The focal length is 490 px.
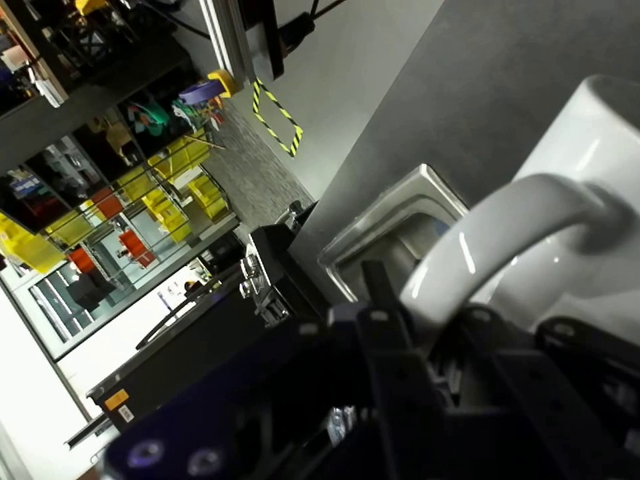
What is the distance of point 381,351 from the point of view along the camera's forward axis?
0.10 meters

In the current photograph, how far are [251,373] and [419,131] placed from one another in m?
0.34

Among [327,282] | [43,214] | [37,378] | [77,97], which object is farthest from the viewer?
[37,378]

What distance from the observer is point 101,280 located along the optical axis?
572.3cm

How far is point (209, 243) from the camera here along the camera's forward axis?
5958mm

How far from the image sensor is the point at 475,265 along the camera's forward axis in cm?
12.1

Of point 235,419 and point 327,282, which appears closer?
point 235,419

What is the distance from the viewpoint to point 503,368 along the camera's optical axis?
0.10 m

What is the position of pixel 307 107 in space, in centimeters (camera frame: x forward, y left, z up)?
(265.7, 6.8, 72.0)

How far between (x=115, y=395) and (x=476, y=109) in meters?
2.45

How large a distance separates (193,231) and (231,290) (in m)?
3.61

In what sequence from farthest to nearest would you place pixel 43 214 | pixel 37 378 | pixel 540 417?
pixel 37 378 > pixel 43 214 > pixel 540 417

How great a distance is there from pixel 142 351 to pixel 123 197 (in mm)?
2646

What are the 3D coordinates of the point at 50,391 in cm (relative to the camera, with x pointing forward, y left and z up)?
(533.3, 295.8, -165.8)

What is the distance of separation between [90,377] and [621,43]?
6.22m

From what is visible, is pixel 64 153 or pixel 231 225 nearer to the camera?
pixel 64 153

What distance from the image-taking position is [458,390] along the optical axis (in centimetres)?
12.8

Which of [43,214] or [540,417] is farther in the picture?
[43,214]

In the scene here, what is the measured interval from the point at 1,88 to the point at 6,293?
284.2 centimetres

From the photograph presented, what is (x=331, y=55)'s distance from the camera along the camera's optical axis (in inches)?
84.04

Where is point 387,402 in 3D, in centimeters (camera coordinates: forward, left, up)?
(8.8, -1.2, -2.9)

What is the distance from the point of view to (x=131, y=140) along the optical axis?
4074 mm

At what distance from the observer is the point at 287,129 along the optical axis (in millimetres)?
3080
